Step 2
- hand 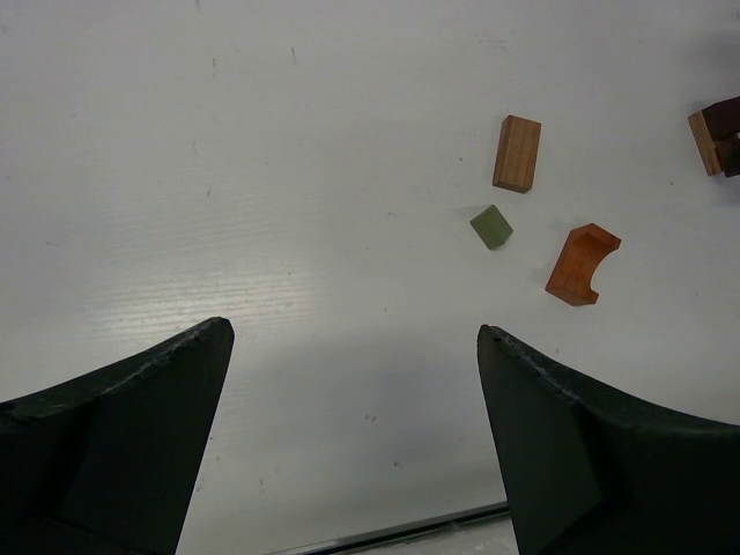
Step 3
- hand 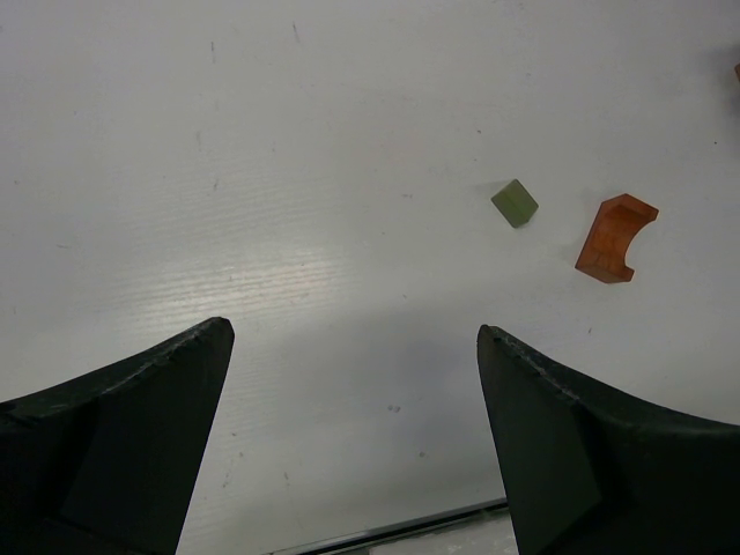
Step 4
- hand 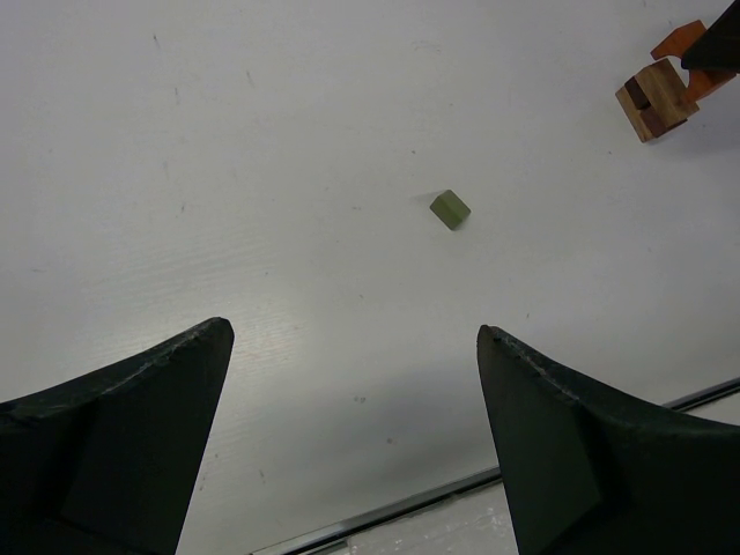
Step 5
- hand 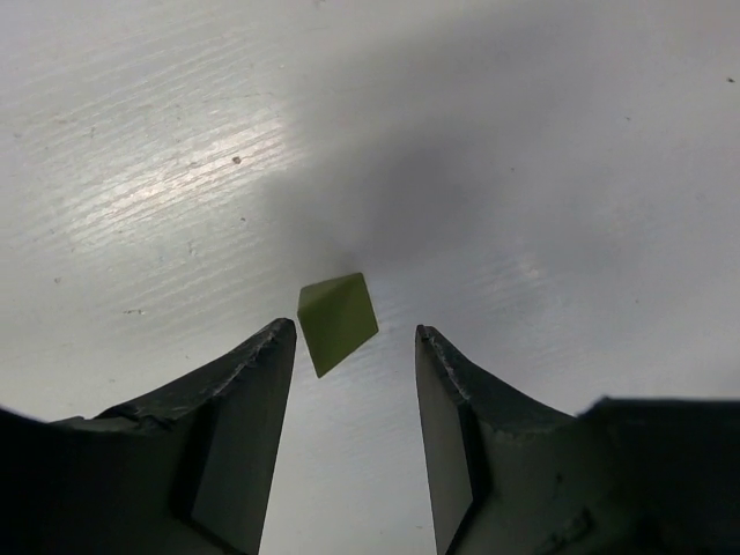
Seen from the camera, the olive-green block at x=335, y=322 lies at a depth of 7 inches.
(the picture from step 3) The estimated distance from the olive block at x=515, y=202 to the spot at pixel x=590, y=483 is 12 inches.
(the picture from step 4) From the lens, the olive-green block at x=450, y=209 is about 16 inches away.
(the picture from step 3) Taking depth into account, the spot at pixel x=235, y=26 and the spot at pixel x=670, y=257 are 15 inches apart.
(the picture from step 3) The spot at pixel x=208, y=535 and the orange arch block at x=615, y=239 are 15 inches apart.
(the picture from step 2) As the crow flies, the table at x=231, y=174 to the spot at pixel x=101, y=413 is 12 inches.
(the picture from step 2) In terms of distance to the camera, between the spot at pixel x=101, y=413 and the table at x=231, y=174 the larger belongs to the table at x=231, y=174.
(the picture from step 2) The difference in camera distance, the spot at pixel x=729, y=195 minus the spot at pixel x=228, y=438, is 4 inches.
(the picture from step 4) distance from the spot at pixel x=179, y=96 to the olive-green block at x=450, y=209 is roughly 10 inches
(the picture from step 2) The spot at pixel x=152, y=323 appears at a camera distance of 13 inches.
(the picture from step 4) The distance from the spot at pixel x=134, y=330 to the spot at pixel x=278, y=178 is 7 inches.
